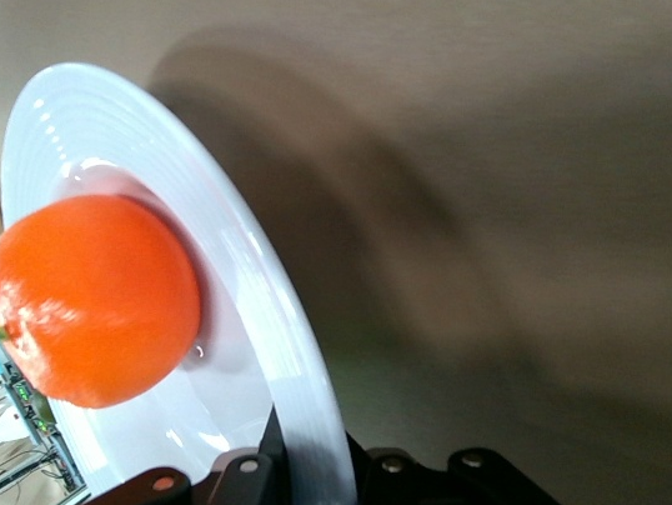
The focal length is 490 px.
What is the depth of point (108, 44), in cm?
19.7
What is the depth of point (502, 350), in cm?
11.7
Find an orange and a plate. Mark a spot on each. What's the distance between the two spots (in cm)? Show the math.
Orange: pixel (95, 291), depth: about 13.6 cm
Plate: pixel (84, 131), depth: about 14.0 cm
Difference across the image: about 4.7 cm
Depth difference = 14.0 - 13.6 = 0.4 cm
Total distance = sqrt(difference across the image^2 + depth difference^2) = sqrt(4.7^2 + 0.4^2) = 4.7 cm
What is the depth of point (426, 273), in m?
0.124
